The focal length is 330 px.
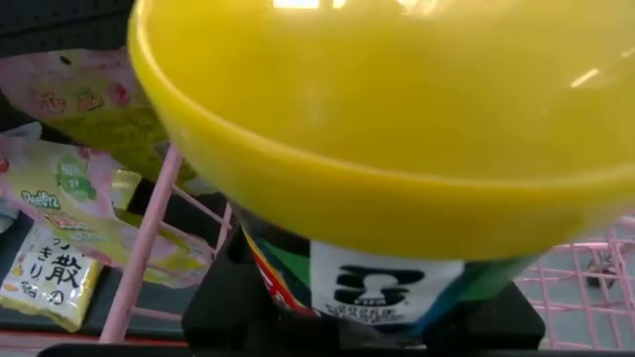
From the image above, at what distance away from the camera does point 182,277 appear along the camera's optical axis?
337 millimetres

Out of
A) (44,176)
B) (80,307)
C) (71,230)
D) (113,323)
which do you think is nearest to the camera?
(113,323)

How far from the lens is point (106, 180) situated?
8.33 inches

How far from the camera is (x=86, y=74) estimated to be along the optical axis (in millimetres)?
271

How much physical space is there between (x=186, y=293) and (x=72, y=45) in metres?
0.259

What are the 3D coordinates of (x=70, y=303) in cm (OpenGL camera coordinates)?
(-28.0, -14.4, -37.3)

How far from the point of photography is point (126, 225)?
230 millimetres

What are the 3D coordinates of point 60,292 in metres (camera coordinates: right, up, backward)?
(-0.296, -0.132, -0.378)

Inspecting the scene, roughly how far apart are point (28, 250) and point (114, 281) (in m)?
0.119

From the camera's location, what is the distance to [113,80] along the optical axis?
0.890 feet

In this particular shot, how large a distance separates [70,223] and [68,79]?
123 millimetres

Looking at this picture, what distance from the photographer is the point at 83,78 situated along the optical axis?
10.75 inches

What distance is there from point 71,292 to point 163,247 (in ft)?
0.649

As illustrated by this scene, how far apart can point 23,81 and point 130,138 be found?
0.092 metres

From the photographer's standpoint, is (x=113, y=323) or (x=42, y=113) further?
(x=42, y=113)

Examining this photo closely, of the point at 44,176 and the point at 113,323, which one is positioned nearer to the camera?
the point at 113,323

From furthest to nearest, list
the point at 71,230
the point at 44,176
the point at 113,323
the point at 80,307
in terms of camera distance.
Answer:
the point at 80,307 > the point at 71,230 > the point at 44,176 > the point at 113,323

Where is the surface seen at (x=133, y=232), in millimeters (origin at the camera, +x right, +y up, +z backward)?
(-134, -40, -240)

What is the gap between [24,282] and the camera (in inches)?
15.27

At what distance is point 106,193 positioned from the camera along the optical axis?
0.700 feet

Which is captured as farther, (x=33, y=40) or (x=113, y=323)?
(x=33, y=40)

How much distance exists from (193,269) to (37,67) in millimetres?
222

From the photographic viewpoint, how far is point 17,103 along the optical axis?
297mm
